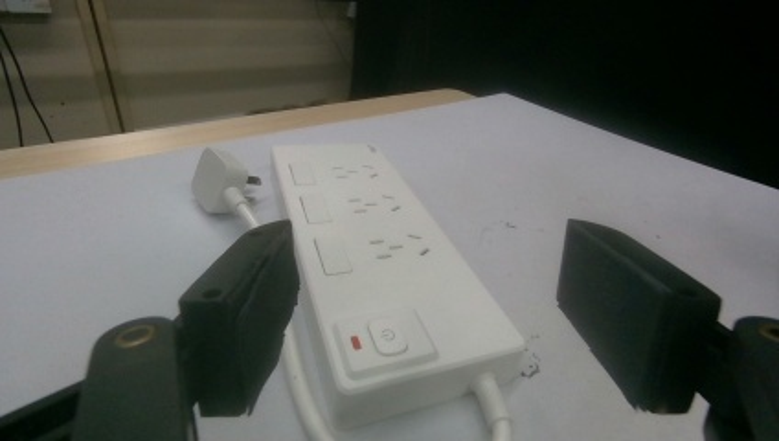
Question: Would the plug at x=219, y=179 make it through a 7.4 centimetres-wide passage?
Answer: Yep.

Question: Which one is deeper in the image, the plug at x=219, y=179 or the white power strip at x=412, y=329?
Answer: plug

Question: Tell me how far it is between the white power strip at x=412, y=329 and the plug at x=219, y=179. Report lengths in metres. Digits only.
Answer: 0.159

